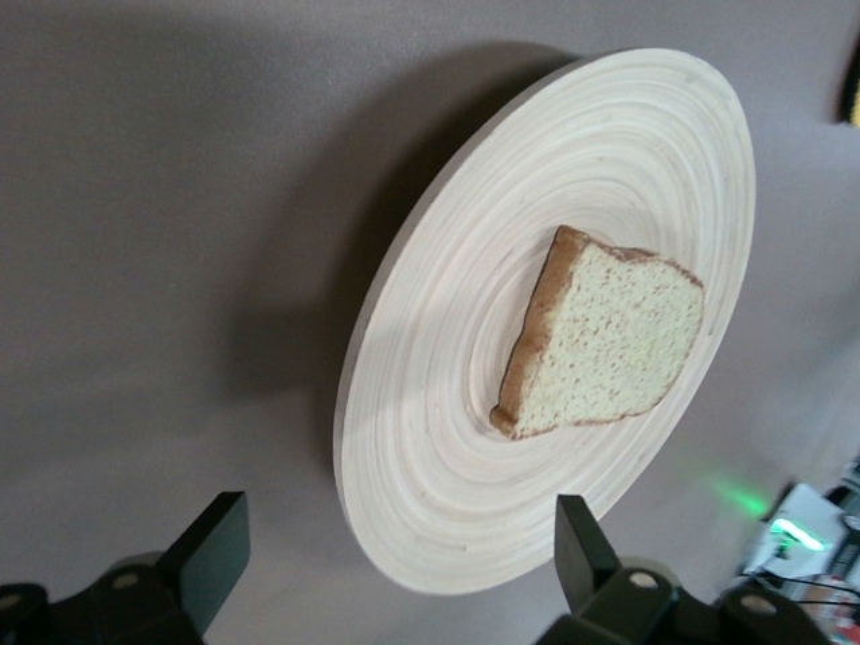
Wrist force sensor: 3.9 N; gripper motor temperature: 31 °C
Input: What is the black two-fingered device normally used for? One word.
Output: Gripping
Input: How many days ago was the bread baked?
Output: Can't tell from the photo.
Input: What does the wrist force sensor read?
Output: 3.9 N
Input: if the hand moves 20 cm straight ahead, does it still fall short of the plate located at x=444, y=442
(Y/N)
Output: N.
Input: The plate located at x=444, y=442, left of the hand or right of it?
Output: right
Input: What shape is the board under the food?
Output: It is a round, flat disc.
